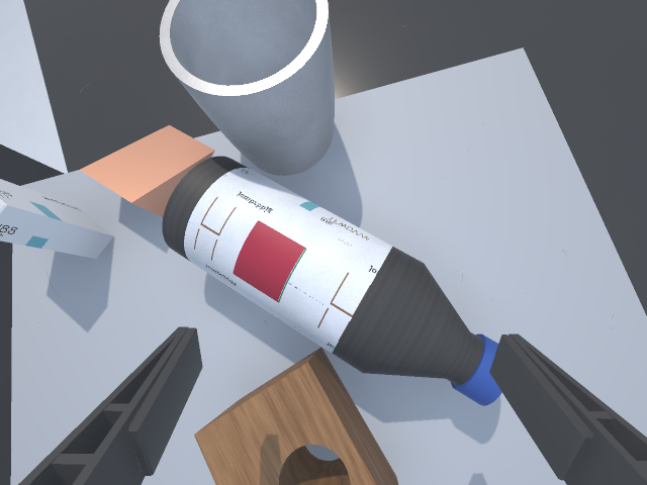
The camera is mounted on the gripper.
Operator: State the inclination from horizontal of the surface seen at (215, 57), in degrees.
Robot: 89 deg
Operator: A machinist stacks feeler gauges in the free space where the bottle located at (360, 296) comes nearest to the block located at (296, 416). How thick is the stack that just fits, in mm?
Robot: 6 millimeters
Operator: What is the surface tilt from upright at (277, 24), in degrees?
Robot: 1 deg
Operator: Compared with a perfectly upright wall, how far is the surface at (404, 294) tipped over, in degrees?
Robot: 72 deg
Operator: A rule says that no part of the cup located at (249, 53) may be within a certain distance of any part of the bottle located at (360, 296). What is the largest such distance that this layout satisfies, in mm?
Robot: 8 millimeters
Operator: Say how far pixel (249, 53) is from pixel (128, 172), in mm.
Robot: 108 millimeters
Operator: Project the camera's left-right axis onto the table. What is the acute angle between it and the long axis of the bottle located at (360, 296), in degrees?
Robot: 31 deg
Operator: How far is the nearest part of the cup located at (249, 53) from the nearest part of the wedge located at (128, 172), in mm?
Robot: 21 millimeters
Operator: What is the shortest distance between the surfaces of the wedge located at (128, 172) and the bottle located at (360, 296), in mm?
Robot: 40 millimeters
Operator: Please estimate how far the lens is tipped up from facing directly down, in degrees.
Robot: 13 deg
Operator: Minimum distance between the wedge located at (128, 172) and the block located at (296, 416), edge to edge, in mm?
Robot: 131 millimeters
